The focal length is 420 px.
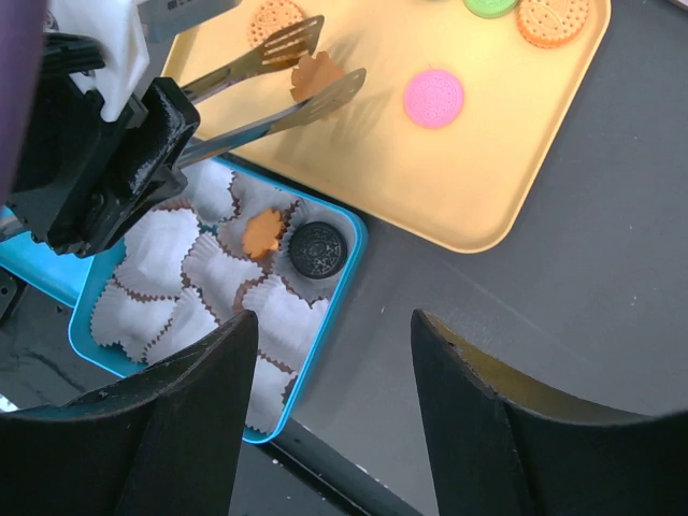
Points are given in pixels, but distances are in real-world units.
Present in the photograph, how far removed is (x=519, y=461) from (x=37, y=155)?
179 mm

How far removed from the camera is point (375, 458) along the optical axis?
0.35m

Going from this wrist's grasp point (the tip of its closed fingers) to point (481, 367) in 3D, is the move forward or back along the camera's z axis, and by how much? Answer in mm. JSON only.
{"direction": "back", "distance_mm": 56}

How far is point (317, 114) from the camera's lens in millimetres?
329

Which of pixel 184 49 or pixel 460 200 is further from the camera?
pixel 184 49

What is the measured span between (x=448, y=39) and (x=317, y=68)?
10.4 cm

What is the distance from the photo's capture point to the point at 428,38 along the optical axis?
32.6 centimetres

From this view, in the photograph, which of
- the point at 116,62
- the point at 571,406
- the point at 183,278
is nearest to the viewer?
the point at 571,406

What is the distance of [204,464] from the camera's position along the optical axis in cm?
9.1

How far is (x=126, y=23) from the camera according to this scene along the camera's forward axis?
13.0cm

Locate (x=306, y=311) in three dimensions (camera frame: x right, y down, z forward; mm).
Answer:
(-30, 40, 337)

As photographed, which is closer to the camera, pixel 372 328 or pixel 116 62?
pixel 116 62

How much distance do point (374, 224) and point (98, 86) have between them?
0.23m

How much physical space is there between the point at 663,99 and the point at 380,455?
1.153 feet

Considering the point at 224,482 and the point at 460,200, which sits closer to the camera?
the point at 224,482

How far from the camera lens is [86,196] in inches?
6.94

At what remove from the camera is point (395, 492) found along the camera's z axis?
353 millimetres

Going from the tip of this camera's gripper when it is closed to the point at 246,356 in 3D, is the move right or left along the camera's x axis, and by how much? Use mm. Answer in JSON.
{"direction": "left", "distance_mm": 26}

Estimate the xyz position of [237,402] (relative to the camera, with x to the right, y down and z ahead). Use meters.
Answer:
(-0.030, 0.039, 0.117)

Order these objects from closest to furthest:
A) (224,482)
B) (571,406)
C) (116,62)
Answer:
(571,406) → (224,482) → (116,62)

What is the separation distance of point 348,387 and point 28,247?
1.070 feet

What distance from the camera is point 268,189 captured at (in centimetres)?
34.6

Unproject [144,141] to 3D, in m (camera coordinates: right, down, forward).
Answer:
(-0.083, -0.050, 0.173)

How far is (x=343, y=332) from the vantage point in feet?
1.16

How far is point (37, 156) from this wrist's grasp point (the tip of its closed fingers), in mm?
124

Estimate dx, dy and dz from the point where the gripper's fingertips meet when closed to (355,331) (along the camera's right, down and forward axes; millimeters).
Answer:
(13, 38, 202)

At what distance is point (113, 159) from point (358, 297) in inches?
8.44
